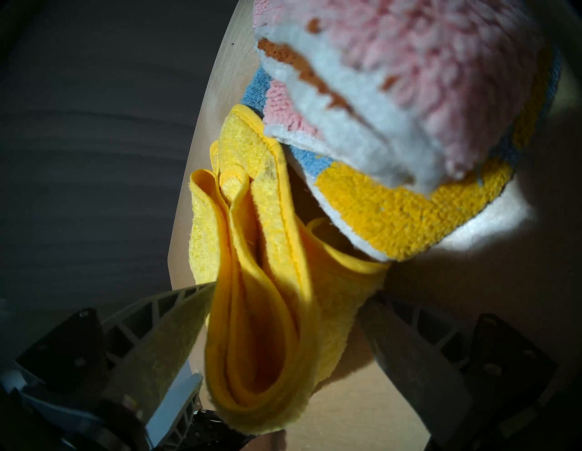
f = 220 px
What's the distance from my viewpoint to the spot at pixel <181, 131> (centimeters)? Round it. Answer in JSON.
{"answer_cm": 86}
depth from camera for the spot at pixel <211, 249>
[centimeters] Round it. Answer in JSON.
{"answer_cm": 16}
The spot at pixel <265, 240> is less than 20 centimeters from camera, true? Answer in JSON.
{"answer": true}
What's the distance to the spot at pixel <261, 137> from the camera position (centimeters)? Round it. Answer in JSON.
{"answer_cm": 11}
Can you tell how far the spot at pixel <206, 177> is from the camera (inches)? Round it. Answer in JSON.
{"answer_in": 6}
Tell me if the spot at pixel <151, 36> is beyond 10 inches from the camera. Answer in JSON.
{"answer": true}
